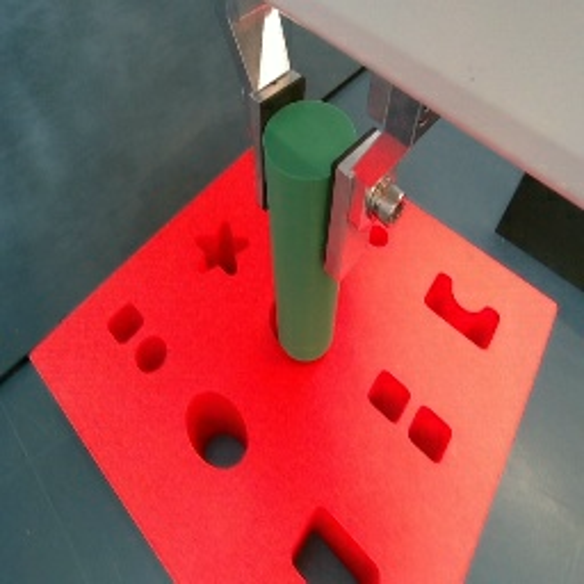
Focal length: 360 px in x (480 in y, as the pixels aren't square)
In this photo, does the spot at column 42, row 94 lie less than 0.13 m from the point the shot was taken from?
no

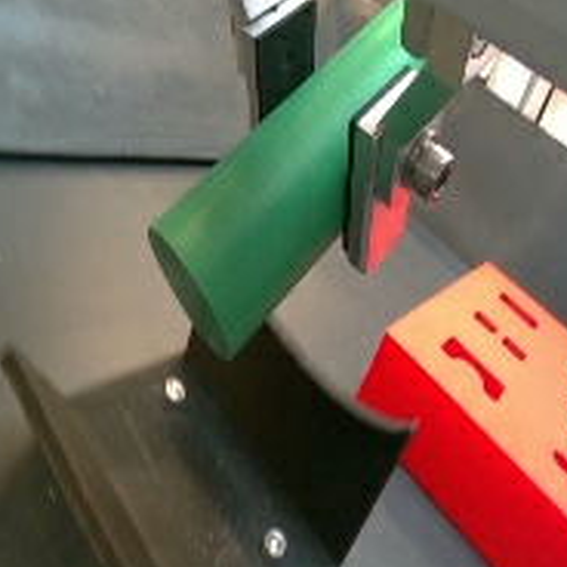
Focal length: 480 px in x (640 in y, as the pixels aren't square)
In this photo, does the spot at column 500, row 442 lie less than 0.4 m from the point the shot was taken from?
yes

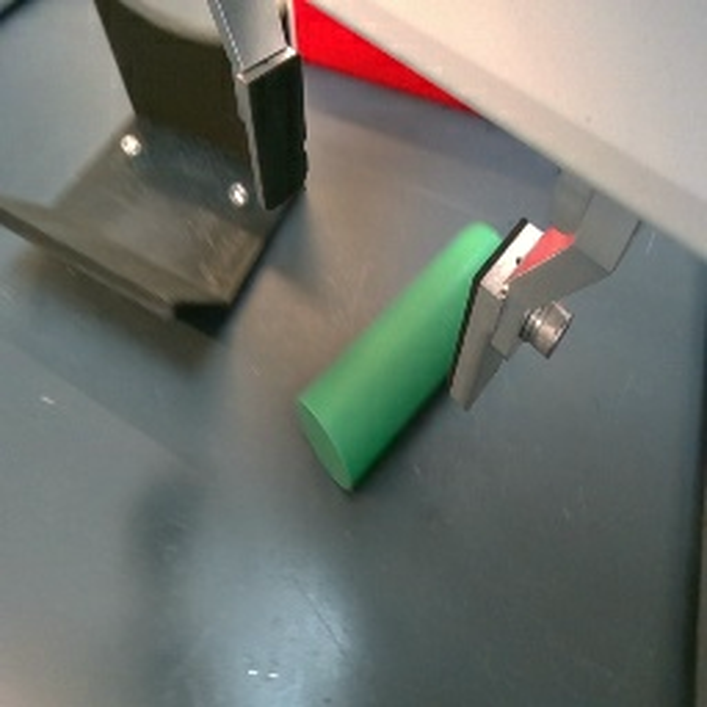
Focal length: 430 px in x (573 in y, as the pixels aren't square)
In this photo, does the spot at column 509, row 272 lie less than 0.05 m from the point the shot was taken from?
no

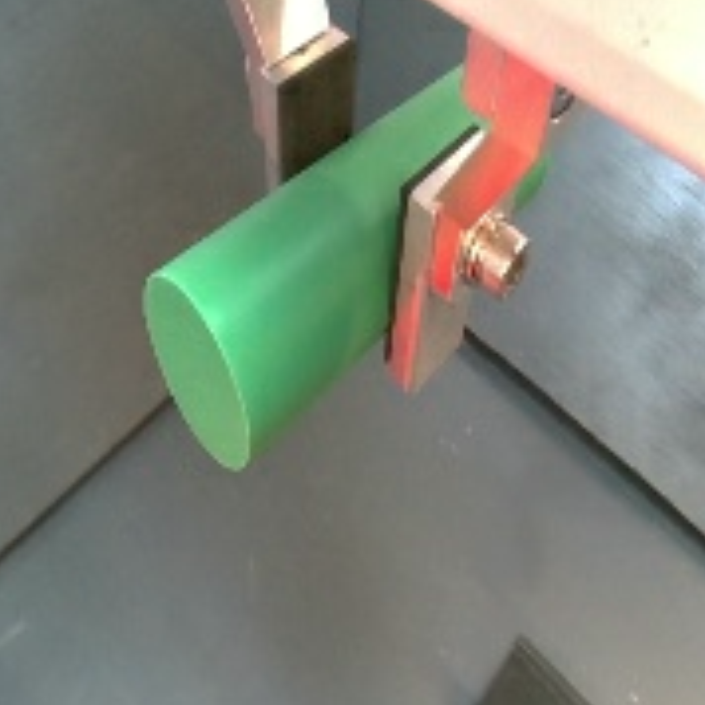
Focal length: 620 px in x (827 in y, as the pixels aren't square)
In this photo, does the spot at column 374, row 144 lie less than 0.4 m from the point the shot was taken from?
yes

